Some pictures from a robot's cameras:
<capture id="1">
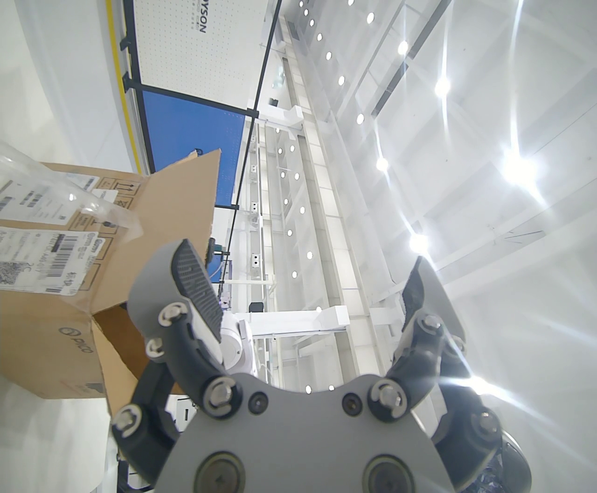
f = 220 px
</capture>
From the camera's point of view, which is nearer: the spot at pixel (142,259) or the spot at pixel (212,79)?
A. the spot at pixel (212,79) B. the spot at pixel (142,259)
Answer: B
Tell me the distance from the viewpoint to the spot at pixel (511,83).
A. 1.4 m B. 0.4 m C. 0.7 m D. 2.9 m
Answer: D
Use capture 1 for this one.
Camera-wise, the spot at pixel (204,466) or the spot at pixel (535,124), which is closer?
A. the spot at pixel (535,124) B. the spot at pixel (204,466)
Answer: B
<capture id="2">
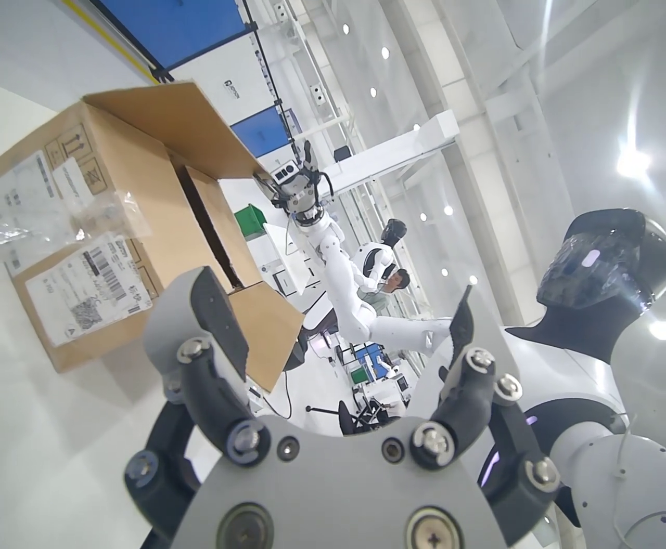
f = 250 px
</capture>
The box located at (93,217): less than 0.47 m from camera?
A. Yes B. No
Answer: A
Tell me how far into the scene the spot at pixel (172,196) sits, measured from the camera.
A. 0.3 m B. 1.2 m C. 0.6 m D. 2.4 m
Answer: A
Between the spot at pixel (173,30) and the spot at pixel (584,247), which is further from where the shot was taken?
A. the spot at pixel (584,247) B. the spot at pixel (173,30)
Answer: B
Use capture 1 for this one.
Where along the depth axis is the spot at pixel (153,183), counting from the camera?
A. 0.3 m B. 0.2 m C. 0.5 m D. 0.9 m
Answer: A
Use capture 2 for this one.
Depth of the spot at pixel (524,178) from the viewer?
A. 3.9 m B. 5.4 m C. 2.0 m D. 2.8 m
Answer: A
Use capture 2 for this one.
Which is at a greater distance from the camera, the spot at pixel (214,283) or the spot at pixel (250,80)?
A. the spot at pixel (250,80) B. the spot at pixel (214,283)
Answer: A
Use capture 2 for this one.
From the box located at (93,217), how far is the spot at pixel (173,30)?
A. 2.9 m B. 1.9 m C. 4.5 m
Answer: A
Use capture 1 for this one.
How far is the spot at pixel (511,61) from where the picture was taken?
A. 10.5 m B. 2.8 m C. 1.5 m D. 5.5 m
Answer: B
